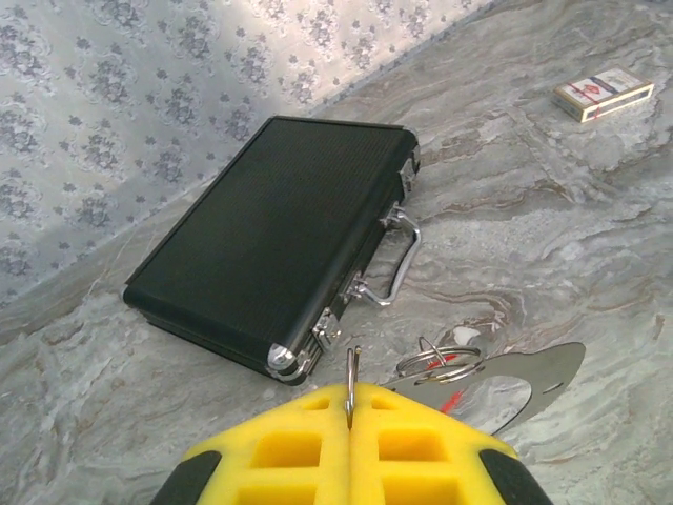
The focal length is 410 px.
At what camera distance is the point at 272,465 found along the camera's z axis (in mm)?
72

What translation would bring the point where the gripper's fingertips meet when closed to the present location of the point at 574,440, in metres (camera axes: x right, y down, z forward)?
(0.164, 0.097, 0.196)

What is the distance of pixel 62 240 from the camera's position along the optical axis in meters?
0.549

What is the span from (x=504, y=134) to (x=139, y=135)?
464 mm

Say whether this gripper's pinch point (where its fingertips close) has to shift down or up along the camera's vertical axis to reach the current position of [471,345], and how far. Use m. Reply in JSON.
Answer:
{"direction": "down", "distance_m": 0.043}

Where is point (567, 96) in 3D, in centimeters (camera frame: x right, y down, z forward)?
(27.3, -19.0, 49.5)

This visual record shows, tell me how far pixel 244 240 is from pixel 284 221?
0.141ft

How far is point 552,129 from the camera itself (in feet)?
1.608

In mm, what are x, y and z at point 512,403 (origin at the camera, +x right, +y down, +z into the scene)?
(131, 115, 314)

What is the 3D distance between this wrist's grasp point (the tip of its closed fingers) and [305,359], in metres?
0.251

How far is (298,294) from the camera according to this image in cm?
34.6

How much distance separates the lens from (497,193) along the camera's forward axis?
44.9cm

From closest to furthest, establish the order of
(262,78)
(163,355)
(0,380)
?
(163,355)
(0,380)
(262,78)

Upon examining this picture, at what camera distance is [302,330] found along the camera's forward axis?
1.079 ft

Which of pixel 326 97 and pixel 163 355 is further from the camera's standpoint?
pixel 326 97

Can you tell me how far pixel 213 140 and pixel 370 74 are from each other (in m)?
0.282

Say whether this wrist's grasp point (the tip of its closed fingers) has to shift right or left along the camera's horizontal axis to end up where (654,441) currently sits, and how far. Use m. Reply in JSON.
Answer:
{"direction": "right", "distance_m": 0.211}

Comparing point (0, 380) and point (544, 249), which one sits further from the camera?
point (0, 380)

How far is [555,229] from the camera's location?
0.402m

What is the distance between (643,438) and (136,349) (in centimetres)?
45.2

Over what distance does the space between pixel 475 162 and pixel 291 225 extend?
238mm

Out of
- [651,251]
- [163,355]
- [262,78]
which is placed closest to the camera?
[651,251]

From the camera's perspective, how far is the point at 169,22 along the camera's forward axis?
0.487 metres

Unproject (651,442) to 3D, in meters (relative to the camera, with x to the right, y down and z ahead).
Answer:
(0.211, 0.129, 0.277)

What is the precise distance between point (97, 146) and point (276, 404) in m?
0.395

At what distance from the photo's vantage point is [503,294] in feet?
1.222

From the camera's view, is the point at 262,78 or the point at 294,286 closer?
the point at 294,286
